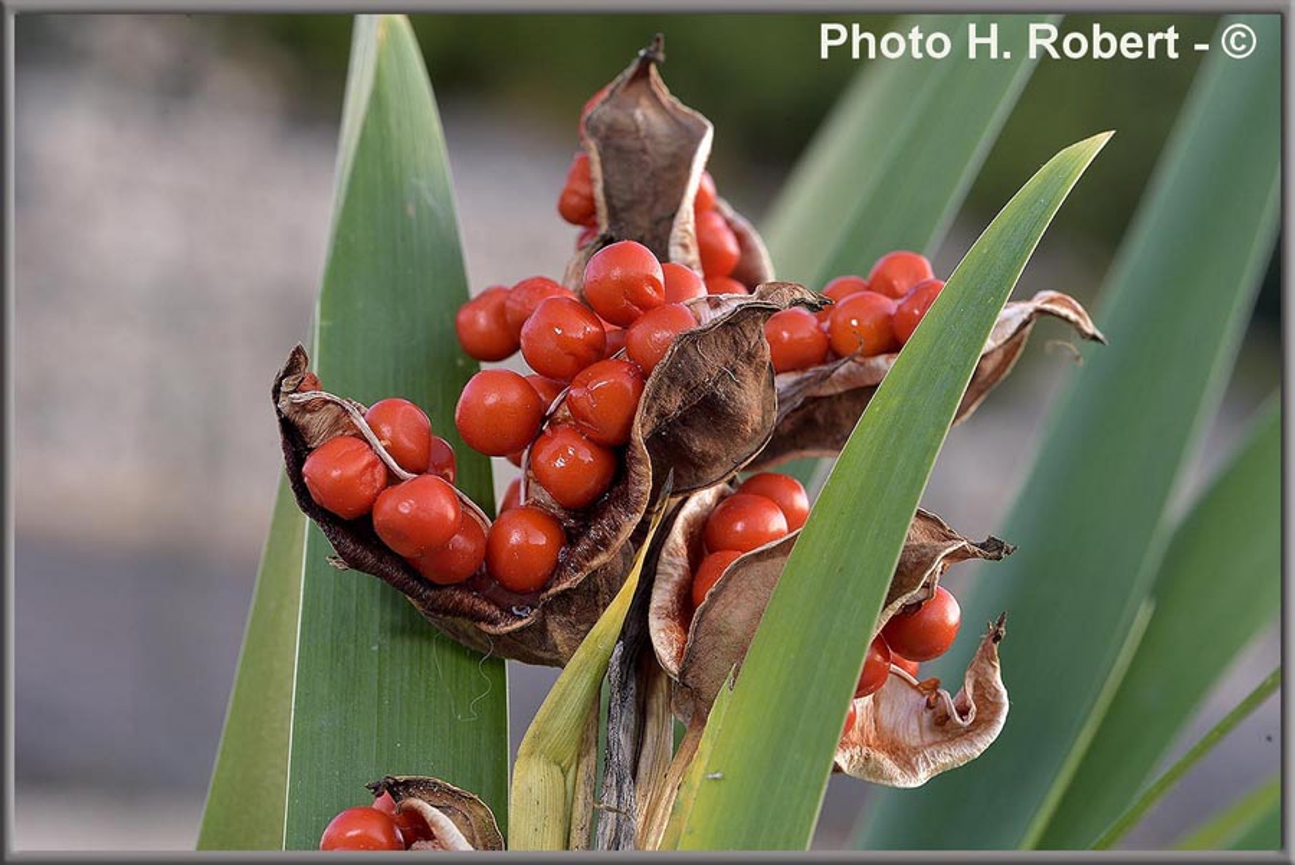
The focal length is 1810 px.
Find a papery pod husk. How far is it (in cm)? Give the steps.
Pixel: (602, 537)
Edges: (351, 567), (818, 304)
Size in the image = √((818 − 351)² + (567 − 304)²) = 536 px
Physical size ≈ 5.2 cm
Depth = focal length × physical size / size in the image = 1810 × 5.2 / 536 = 17.6 cm
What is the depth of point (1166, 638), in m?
0.265
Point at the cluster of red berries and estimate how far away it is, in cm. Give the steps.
Pixel: (856, 314)
Edges: (771, 356), (934, 277)
Size in the image = √((934 − 771)² + (356 − 277)²) = 181 px
Physical size ≈ 1.9 cm
Depth = focal length × physical size / size in the image = 1810 × 1.9 / 181 = 19.0 cm
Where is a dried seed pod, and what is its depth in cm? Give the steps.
Pixel: (751, 593)
Edges: (651, 625), (1007, 544)
Size in the image = √((1007 − 651)² + (625 − 544)²) = 365 px
Physical size ≈ 3.4 cm
Depth = focal length × physical size / size in the image = 1810 × 3.4 / 365 = 16.9 cm
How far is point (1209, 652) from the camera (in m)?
0.260
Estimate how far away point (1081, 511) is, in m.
0.266
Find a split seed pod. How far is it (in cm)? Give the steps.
Pixel: (855, 380)
Edges: (751, 467), (1085, 311)
Size in the image = √((1085 − 751)² + (467 − 311)²) = 369 px
Physical size ≈ 3.9 cm
Depth = focal length × physical size / size in the image = 1810 × 3.9 / 369 = 19.1 cm
